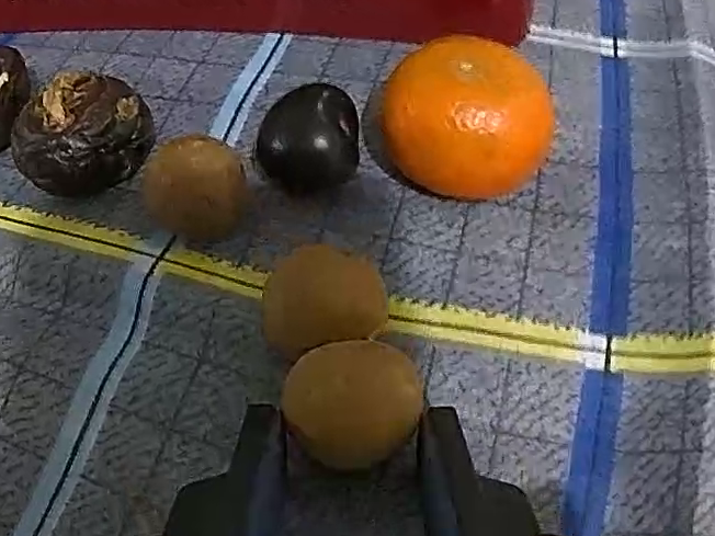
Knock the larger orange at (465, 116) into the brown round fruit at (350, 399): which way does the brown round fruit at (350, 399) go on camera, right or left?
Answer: Left
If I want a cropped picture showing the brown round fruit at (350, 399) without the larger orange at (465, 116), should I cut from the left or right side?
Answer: Right
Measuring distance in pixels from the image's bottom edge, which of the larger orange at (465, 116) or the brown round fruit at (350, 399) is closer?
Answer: The brown round fruit
